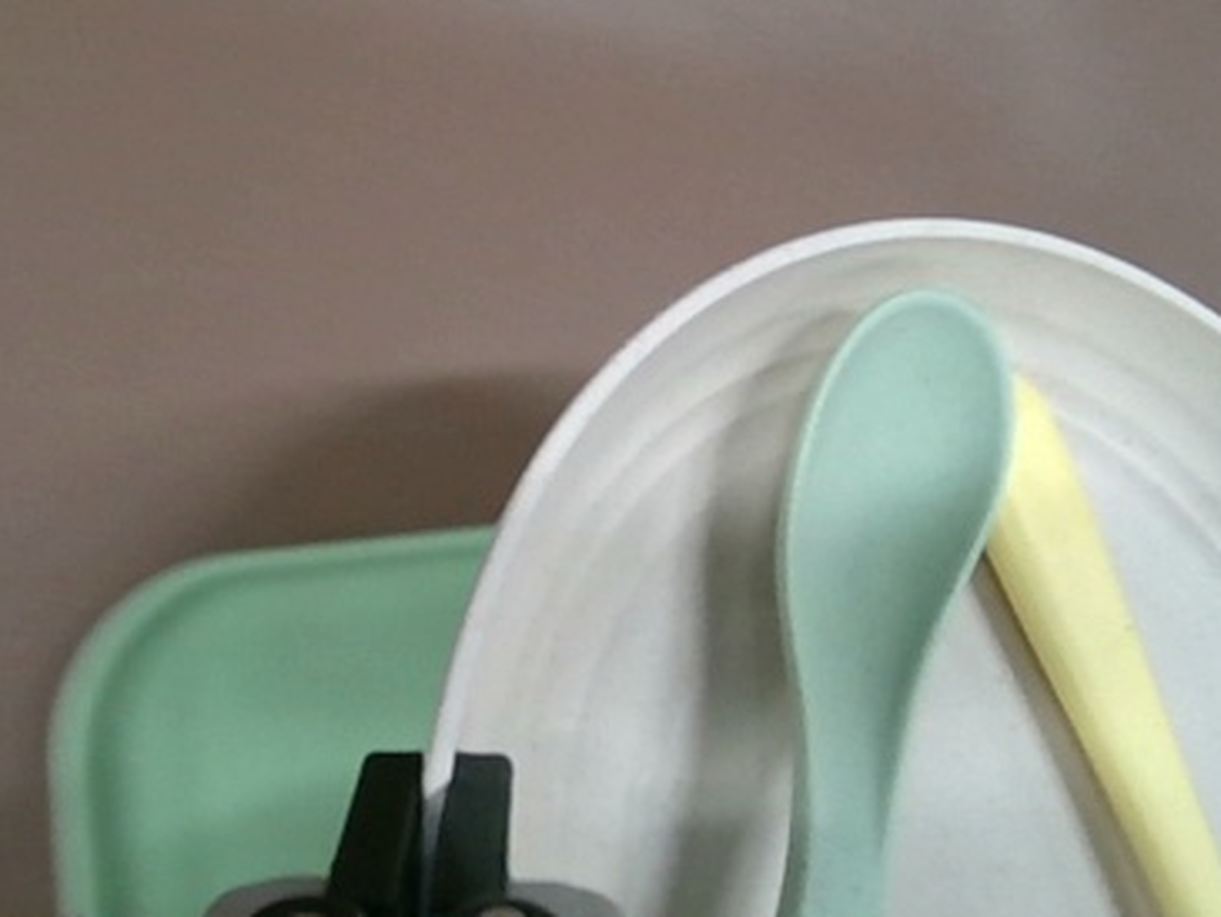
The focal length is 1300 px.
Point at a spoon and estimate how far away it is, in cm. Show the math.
Position in the image: (901, 453)
Edge pixels: (776, 914), (947, 294)
Apparent span = √((947 − 776)² + (914 − 294)²) = 643 px
Physical span ≈ 9.7 cm
Distance from the camera = focal length × physical span / apparent span = 1300 × 9.7 / 643 = 19.6 cm
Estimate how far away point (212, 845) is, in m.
0.24
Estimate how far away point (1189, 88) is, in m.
0.37
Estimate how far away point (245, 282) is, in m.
0.27
